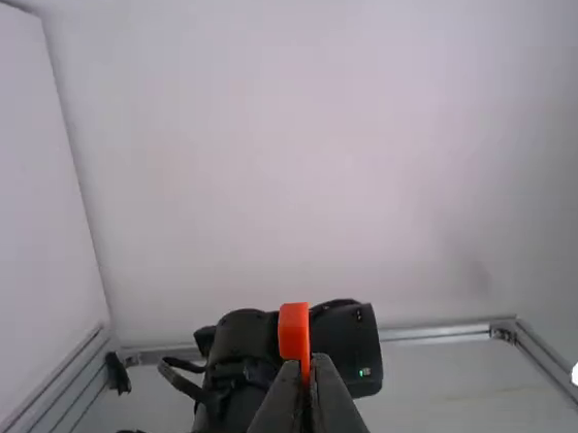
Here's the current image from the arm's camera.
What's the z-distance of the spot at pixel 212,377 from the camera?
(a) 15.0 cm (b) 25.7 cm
b
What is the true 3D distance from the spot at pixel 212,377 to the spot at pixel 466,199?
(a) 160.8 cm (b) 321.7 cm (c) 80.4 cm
c
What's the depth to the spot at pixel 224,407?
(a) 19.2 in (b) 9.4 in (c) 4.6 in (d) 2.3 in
b
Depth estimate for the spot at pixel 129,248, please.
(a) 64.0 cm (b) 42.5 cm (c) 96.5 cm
c
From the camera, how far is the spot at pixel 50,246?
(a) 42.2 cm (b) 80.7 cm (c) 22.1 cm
b
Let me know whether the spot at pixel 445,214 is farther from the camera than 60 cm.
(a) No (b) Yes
b
